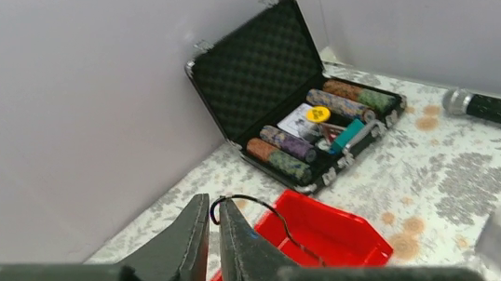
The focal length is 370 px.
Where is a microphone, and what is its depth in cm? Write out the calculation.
Location: (459, 101)
Edge pixels: (481, 118), (486, 96)
Apparent size = sqrt((486 - 481)^2 + (118 - 96)^2) = 23 px
Real size ≈ 4.0 cm
Distance = focal length * real size / apparent size = 370 * 4.0 / 23 = 64.3 cm
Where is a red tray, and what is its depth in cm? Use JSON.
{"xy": [341, 236], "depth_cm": 57.4}
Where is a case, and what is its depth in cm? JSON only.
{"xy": [252, 77], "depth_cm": 80.0}
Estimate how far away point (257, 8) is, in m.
0.819
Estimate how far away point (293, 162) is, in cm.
69.3
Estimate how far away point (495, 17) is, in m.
0.635
